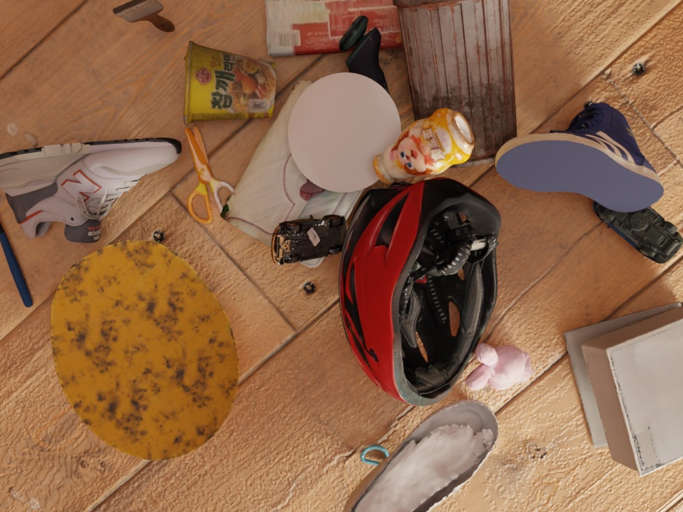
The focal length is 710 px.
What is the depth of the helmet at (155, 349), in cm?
87.0
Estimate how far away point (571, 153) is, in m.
0.790
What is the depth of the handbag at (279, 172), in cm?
87.4
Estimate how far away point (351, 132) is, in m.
0.808
